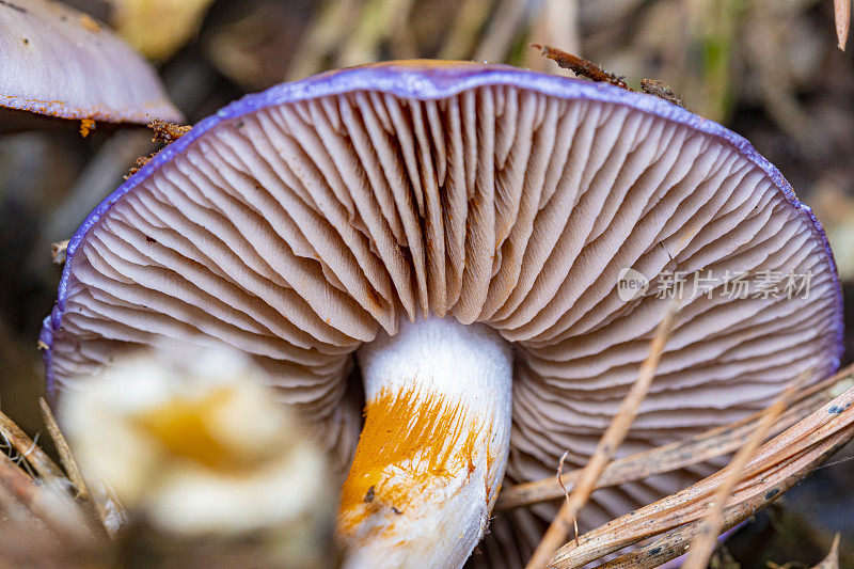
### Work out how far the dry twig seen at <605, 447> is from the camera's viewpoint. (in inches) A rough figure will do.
Roughly 3 inches

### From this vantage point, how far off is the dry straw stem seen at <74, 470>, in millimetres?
Roughly 84 millimetres

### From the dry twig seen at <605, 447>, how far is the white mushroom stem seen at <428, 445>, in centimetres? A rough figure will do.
Roughly 2 centimetres

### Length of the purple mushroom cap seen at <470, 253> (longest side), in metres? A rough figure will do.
Roughly 0.06 metres

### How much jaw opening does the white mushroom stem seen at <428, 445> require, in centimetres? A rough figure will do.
Roughly 1 centimetre

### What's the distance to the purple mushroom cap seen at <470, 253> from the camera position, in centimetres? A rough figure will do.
Roughly 8 centimetres

